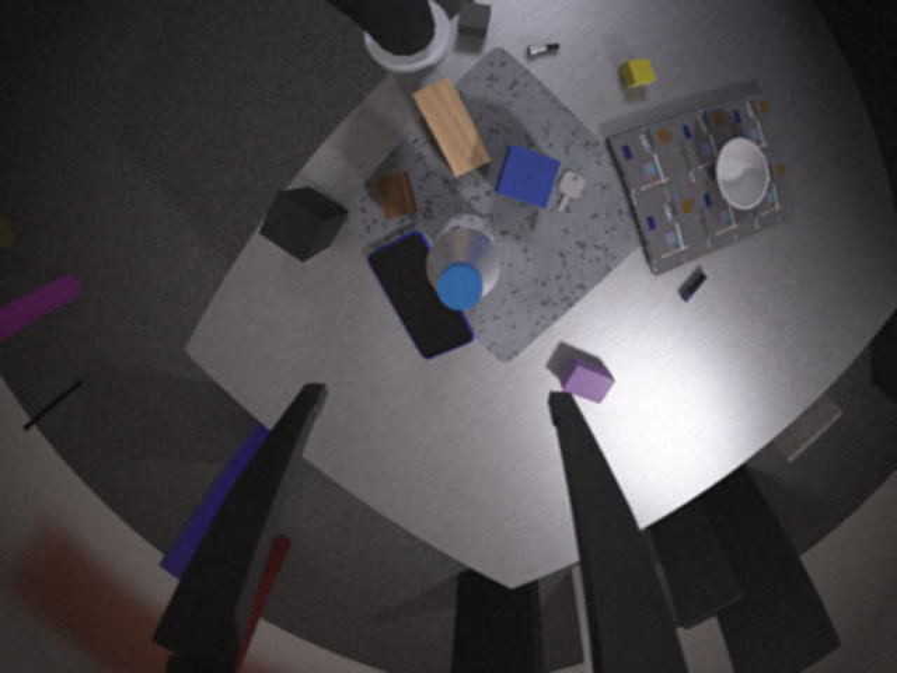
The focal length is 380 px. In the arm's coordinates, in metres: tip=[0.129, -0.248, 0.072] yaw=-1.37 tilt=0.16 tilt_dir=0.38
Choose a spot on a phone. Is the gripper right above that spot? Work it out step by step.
Phone: pixel (418, 296)
Going straight down, the gripper lands at: (451, 303)
Error right in the picture ≈ -0.049 m
Error up in the picture ≈ -0.056 m
Picture right, in the arm's axes = (cos(yaw), sin(yaw)) = (cos(-1.37), sin(-1.37)) = (0.199, -0.980)
Picture up, in the arm's axes = (-sin(yaw), cos(yaw)) = (0.980, 0.199)
Move = error right × picture right + error up × picture up = -0.049 × (0.199, -0.980) + (-0.056) × (0.980, 0.199) = (-0.065, 0.037) m
Target = tip + move = (0.129, -0.248) + (-0.065, 0.037) = (0.064, -0.211) m
Distance to move = √((-0.065)² + 0.037²) = 0.075 m
Lined up (within 0.02 m)? 0.075 ≥ 0.02, so no
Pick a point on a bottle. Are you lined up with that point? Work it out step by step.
Bottle: pixel (463, 248)
Going straight down, the gripper lands at: (451, 303)
Error right in the picture ≈ 0.005 m
Error up in the picture ≈ 0.031 m
Picture right, in the arm's axes = (cos(yaw), sin(yaw)) = (cos(-1.37), sin(-1.37)) = (0.199, -0.980)
Picture up, in the arm's axes = (-sin(yaw), cos(yaw)) = (0.980, 0.199)
Move = error right × picture right + error up × picture up = 0.005 × (0.199, -0.980) + 0.031 × (0.980, 0.199) = (0.031, 0.001) m
Target = tip + move = (0.129, -0.248) + (0.031, 0.001) = (0.160, -0.247) m
Distance to move = √(0.031² + 0.001²) = 0.031 m
Lined up (within 0.02 m)? 0.031 ≥ 0.02, so no
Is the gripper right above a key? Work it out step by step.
Key: pixel (571, 187)
Going straight down, the gripper lands at: (451, 303)
Error right in the picture ≈ 0.116 m
Error up in the picture ≈ 0.075 m
Picture right, in the arm's axes = (cos(yaw), sin(yaw)) = (cos(-1.37), sin(-1.37)) = (0.199, -0.980)
Picture up, in the arm's axes = (-sin(yaw), cos(yaw)) = (0.980, 0.199)
Move = error right × picture right + error up × picture up = 0.116 × (0.199, -0.980) + 0.075 × (0.980, 0.199) = (0.097, -0.099) m
Target = tip + move = (0.129, -0.248) + (0.097, -0.099) = (0.226, -0.347) m
Distance to move = √(0.097² + (-0.099)²) = 0.139 m
Lined up (within 0.02 m)? 0.139 ≥ 0.02, so no
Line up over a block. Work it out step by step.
Block: pixel (397, 195)
Going straight down, the gripper lands at: (451, 303)
Error right in the picture ≈ -0.067 m
Error up in the picture ≈ 0.061 m
Picture right, in the arm's axes = (cos(yaw), sin(yaw)) = (cos(-1.37), sin(-1.37)) = (0.199, -0.980)
Picture up, in the arm's axes = (-sin(yaw), cos(yaw)) = (0.980, 0.199)
Move = error right × picture right + error up × picture up = -0.067 × (0.199, -0.980) + 0.061 × (0.980, 0.199) = (0.046, 0.078) m
Target = tip + move = (0.129, -0.248) + (0.046, 0.078) = (0.175, -0.170) m
Distance to move = √(0.046² + 0.078²) = 0.091 m
Lined up before the move (within 0.02 m)? 0.091 ≥ 0.02, so no
